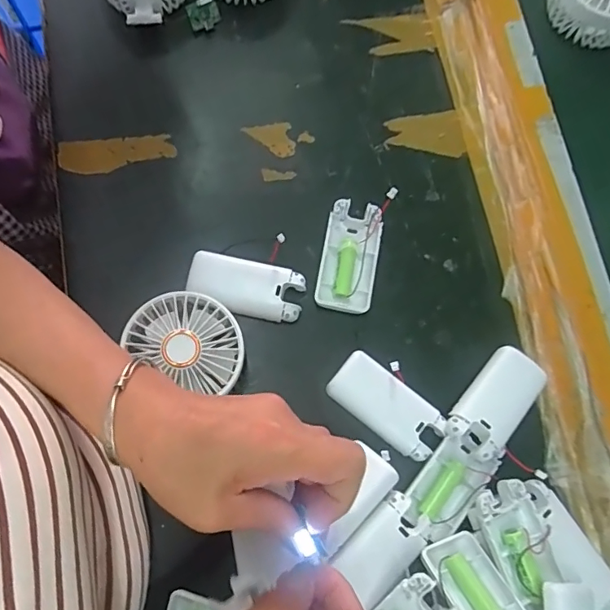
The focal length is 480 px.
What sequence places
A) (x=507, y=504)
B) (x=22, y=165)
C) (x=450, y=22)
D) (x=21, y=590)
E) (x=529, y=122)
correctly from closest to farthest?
1. (x=21, y=590)
2. (x=507, y=504)
3. (x=22, y=165)
4. (x=529, y=122)
5. (x=450, y=22)

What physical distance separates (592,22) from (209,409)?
482mm

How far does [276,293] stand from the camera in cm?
38.2

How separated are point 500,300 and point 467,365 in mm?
67

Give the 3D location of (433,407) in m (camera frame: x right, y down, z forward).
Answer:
(0.099, 0.081, 0.375)

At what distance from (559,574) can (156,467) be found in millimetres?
293

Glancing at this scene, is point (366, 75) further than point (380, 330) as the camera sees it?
Yes

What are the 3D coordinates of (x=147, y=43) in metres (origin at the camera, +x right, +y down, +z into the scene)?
(-0.150, -0.246, 0.464)

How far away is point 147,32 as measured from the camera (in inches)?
18.04

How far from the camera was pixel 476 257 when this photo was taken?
43.3 centimetres

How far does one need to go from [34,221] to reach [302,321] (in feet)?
0.881

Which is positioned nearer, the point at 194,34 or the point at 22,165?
the point at 22,165

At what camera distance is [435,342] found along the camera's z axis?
405 millimetres

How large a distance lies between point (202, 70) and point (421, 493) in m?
0.418

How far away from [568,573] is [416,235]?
0.278 meters

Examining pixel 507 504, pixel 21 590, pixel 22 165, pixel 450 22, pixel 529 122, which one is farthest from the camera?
pixel 450 22

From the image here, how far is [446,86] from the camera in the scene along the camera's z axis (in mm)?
478

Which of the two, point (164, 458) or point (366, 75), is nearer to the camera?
point (164, 458)

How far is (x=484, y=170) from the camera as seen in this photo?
45.2cm

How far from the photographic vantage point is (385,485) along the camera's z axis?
33.8cm

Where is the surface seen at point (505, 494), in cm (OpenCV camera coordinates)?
(14.2, 13.7, 34.5)

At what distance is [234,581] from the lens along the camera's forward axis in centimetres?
23.6

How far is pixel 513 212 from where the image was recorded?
1.426ft
